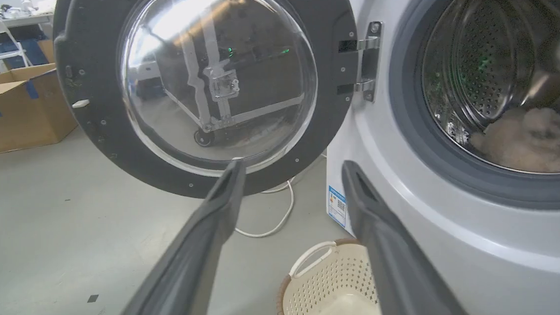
Say whether the surface at x=133, y=28 sits closer to the lens than the surface at x=546, y=75 does.
Answer:
Yes.
If I'm looking through this camera, how far away is the surface at x=82, y=16? (in mm)
Answer:
300 mm.
Estimate how far the surface at x=361, y=296 lies from the surface at x=208, y=111 in the physical scene. (in mm)
Answer:
509 mm.
Compare the depth of the surface at x=295, y=288 and the surface at x=208, y=111. Which is farther?
Answer:
The surface at x=295, y=288.
whether the surface at x=95, y=229 is farther from the viewer than the surface at x=361, y=296
Answer:
Yes.
How far is the surface at x=95, y=229 from the surface at x=295, y=288? (in mm)
Answer:
735 mm.
how far away is the surface at x=82, y=16 from the surface at x=546, y=75
(in mm)
Answer:
858 mm.
